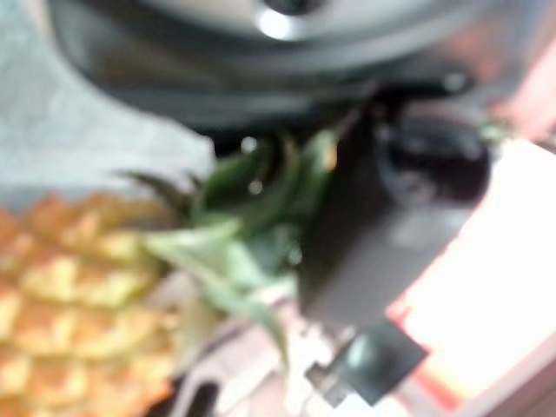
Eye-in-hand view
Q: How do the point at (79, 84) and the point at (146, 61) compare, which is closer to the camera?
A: point at (146, 61)
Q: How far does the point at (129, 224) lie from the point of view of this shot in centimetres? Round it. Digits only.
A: 10
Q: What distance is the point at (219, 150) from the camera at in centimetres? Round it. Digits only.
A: 10
